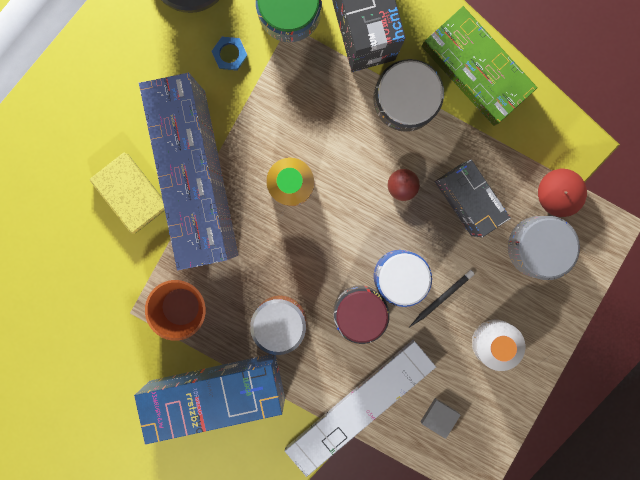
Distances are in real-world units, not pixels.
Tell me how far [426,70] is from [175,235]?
0.386 metres

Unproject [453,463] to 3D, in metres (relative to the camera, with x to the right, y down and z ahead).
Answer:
(0.166, 0.278, 2.398)

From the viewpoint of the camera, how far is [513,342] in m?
2.279

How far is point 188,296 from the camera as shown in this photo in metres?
2.392

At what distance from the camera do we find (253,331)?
2.275 meters

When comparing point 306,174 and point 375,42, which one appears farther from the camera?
point 306,174

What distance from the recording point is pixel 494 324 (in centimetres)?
231.4

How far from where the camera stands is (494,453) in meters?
2.398

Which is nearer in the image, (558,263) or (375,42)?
(375,42)

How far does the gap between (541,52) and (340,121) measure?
2.929 feet

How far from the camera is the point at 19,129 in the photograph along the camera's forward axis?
239.4cm

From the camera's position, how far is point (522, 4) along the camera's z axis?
320.1cm

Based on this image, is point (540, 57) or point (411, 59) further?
point (540, 57)

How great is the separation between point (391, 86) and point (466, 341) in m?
0.345

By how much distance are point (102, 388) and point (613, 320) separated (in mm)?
1110

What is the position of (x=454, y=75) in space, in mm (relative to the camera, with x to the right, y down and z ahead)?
(163, -199, 2332)

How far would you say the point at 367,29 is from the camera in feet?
6.889
